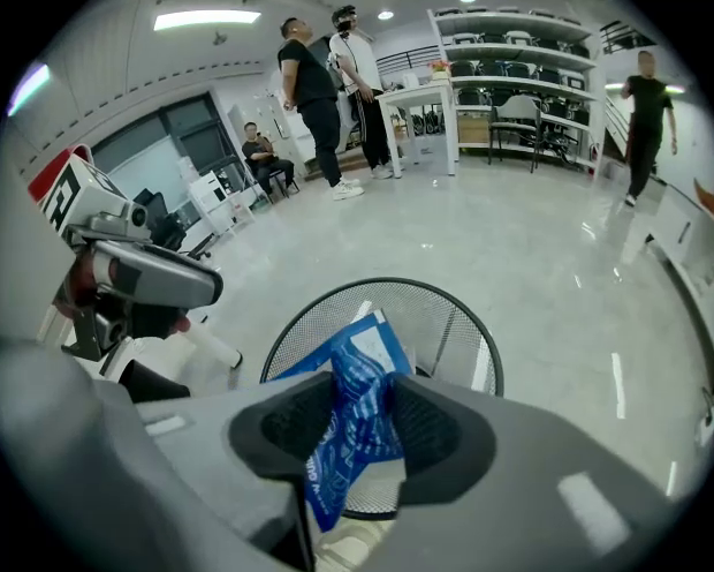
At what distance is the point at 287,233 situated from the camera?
1.198 m

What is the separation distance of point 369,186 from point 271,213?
1.253 metres

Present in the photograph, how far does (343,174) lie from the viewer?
2.506 meters

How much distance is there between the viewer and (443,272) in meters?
0.533

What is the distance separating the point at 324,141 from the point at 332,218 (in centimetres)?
75.8

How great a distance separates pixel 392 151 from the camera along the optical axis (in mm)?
1343

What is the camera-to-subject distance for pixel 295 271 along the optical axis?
779 millimetres

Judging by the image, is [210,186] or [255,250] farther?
[210,186]

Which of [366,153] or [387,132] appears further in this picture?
[366,153]

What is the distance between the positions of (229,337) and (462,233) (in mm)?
1047

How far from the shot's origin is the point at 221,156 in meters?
2.470

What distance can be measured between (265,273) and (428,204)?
0.995 meters

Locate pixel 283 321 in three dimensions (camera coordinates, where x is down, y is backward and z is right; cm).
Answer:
(12.1, -57.1, -25.4)

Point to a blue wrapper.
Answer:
[356, 368]

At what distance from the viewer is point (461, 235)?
0.644 metres

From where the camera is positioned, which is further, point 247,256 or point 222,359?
point 247,256

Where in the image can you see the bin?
(457,329)

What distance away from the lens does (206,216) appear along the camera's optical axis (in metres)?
2.042

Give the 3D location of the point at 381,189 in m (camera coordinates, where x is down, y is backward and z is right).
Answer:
(-0.805, -1.337, 0.204)
